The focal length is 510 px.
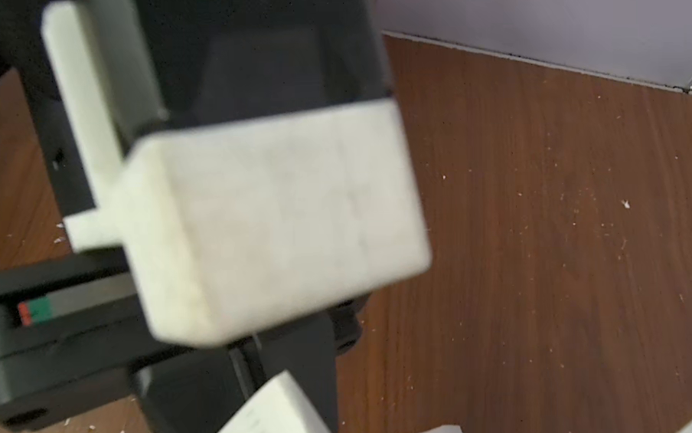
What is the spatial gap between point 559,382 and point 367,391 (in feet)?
0.492

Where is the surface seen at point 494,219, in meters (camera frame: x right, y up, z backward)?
(0.134, -0.005, -0.454)

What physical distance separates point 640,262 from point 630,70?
262mm

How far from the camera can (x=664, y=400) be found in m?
0.374

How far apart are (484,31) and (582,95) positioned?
126mm

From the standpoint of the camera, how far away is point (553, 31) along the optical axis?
0.583 metres

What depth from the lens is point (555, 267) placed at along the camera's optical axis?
432 millimetres

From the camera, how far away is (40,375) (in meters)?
0.107

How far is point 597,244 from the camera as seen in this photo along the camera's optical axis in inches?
17.77

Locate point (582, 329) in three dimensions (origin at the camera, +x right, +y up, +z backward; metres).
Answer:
(0.195, -0.087, -0.402)

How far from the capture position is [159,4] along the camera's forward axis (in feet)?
0.189

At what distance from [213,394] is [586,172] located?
0.471m

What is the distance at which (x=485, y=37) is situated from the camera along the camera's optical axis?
599 mm

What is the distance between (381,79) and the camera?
0.067 meters

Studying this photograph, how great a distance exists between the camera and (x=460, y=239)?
0.439 metres

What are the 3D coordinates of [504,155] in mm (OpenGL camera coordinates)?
(155, 51, -498)

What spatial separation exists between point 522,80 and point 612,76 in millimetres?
135

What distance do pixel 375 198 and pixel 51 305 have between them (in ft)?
0.284
